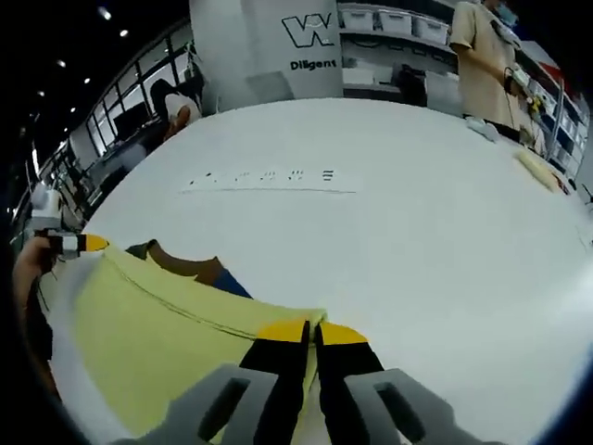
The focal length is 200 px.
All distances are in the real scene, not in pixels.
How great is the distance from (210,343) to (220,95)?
6.418 feet

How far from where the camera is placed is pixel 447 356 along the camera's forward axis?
0.095 metres

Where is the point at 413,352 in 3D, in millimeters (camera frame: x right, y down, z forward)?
(75, 85, 105)

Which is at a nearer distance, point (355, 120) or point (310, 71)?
point (355, 120)

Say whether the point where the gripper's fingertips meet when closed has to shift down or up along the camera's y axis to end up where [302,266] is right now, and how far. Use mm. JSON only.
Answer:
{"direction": "up", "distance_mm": 27}

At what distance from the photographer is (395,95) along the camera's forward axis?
132.8cm

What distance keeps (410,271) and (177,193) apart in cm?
35.0

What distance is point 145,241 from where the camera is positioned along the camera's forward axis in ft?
0.678

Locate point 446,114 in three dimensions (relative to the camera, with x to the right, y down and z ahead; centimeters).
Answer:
(55.1, -47.1, 52.5)

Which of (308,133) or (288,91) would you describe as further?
(288,91)

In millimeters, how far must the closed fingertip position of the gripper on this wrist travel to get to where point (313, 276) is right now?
35

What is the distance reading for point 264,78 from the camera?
1326 mm

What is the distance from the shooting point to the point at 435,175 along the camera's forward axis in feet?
0.777

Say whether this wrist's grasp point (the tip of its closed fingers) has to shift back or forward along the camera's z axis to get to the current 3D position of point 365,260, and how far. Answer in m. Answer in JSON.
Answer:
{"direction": "forward", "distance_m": 0.033}

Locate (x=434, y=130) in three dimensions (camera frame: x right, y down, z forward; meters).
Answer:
(0.326, -0.264, 0.376)

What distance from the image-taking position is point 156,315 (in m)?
0.128

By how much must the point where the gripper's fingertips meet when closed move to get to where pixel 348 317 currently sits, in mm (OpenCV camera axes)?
(19, 6, 3)

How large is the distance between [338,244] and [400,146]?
25.5 centimetres

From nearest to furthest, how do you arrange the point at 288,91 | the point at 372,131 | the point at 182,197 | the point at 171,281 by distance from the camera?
the point at 171,281 → the point at 182,197 → the point at 372,131 → the point at 288,91

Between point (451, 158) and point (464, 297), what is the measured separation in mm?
282

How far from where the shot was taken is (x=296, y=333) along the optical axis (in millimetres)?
88

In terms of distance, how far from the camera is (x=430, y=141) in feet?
1.062

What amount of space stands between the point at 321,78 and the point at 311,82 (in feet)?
0.421

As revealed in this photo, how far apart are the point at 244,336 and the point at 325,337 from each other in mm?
65

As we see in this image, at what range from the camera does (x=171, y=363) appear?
0.321 feet

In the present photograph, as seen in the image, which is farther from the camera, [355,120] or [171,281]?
[355,120]

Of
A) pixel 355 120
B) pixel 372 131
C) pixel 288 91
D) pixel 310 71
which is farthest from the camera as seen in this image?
pixel 310 71
